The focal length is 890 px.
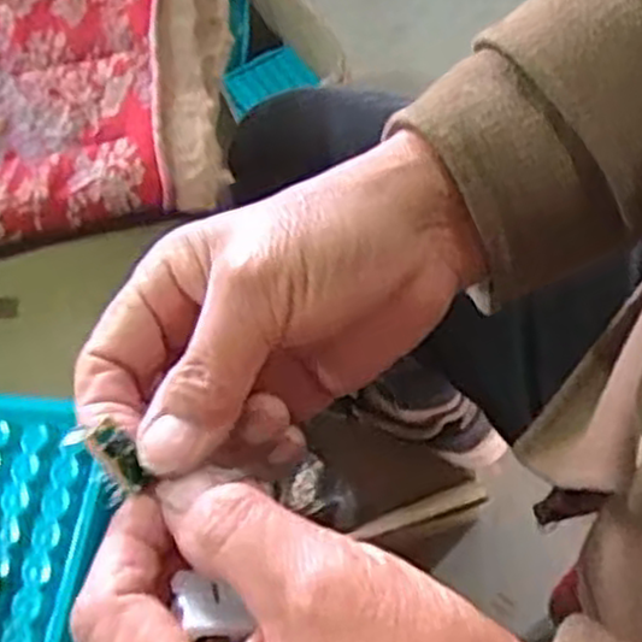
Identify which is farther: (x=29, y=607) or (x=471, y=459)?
(x=471, y=459)

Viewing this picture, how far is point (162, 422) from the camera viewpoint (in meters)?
0.250

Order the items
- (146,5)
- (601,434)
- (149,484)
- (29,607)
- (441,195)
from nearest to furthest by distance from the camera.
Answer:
1. (149,484)
2. (441,195)
3. (29,607)
4. (601,434)
5. (146,5)

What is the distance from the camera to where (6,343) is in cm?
39.2

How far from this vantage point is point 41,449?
346 mm

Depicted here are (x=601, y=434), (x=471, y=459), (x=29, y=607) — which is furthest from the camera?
(x=471, y=459)

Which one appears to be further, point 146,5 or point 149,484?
point 146,5

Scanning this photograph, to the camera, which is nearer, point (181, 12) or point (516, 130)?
point (516, 130)

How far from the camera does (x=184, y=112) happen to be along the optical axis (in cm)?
40.1

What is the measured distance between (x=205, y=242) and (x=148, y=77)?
17.0 centimetres

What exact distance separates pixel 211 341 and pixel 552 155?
4.84 inches

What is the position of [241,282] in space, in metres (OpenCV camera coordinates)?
(-0.022, -0.011, 0.252)

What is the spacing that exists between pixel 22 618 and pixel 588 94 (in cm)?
25.8

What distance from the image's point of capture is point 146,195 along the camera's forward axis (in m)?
0.390

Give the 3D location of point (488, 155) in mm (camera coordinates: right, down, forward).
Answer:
(53, -52, 272)

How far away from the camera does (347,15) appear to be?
1.295m

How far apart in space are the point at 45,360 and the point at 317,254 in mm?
178

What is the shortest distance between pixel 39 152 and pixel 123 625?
0.841 ft

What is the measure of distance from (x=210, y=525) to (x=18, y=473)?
5.65 inches

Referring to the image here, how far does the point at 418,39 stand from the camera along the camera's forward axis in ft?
4.396

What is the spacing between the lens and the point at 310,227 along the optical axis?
0.258 metres

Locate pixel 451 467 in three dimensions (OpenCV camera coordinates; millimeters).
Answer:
(121, 134, 832)

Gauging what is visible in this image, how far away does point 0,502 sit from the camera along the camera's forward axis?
1.120ft
